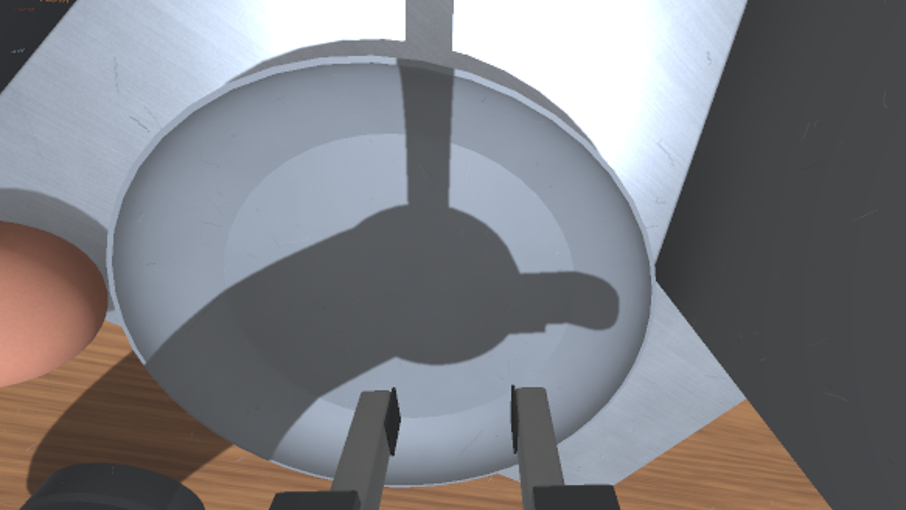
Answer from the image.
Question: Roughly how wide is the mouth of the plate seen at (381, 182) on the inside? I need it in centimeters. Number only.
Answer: 20

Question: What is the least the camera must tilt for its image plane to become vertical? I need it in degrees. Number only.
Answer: 60

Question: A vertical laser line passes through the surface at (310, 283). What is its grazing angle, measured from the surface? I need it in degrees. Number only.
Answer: 90

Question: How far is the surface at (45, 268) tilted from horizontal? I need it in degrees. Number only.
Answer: 89

